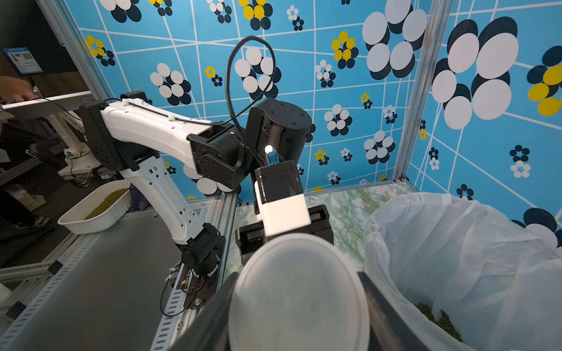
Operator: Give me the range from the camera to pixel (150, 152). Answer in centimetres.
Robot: Approximately 39.4 cm.
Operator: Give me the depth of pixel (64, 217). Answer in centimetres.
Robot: It's about 66.9 cm away.
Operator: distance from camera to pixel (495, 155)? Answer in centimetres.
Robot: Pixel (495, 155) sits about 50.5 cm away.
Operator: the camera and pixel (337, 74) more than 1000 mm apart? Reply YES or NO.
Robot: NO
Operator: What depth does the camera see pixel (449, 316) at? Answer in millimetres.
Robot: Pixel (449, 316) sits about 405 mm away.
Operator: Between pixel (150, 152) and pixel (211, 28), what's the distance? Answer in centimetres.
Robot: The distance is about 36.3 cm.
